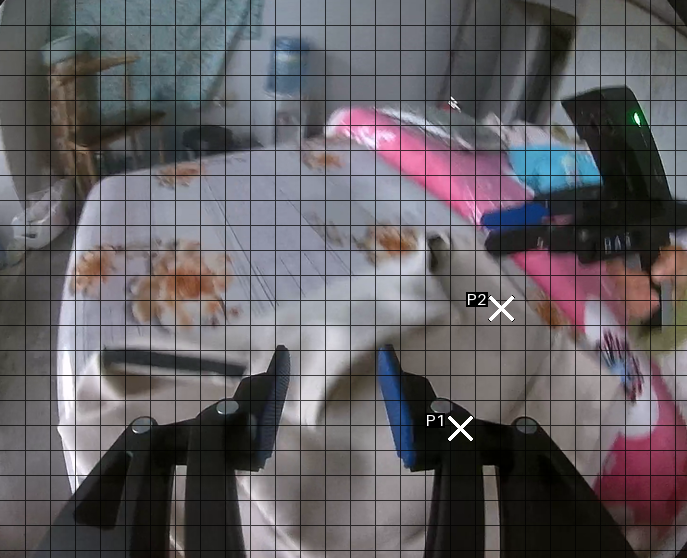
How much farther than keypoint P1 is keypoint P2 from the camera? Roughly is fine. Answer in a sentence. The depth gap between keypoint P1 and the farther keypoint P2 is 24 cm.
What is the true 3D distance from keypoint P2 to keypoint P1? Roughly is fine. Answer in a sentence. The segment joining keypoint P2 and keypoint P1 has a length of 28 cm.
